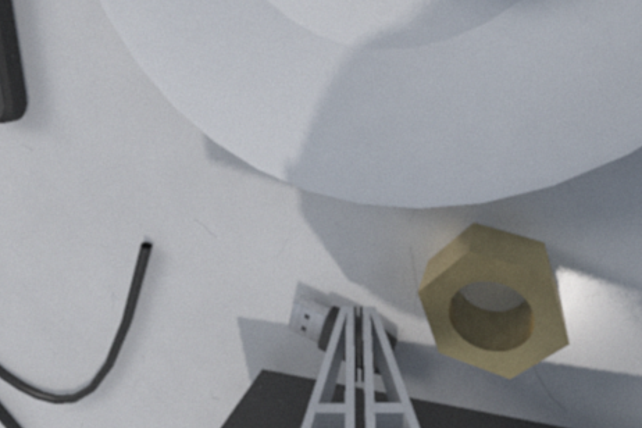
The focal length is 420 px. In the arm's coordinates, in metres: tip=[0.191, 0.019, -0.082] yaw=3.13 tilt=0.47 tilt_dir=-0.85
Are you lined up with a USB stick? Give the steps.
USB stick: pixel (321, 325)
Going straight down, the gripper lands at: (373, 291)
Gap right in the picture ≈ -0.016 m
Gap up in the picture ≈ -0.012 m
Picture right, in the arm's axes = (cos(yaw), sin(yaw)) = (cos(3.13), sin(3.13)) = (-1.000, 0.012)
Picture up, in the arm's axes = (-sin(yaw), cos(yaw)) = (-0.012, -1.000)
Move = gap right × picture right + gap up × picture up = -0.016 × (-1.000, 0.012) + (-0.012) × (-0.012, -1.000) = (0.016, 0.012) m
New position = tip + move = (0.191, 0.019) + (0.016, 0.012) = (0.207, 0.031) m
Distance to move = √(0.016² + 0.012²) = 0.02000 m
Lined up (within 0.02 m)? 0.02000 ≥ 0.02, so no
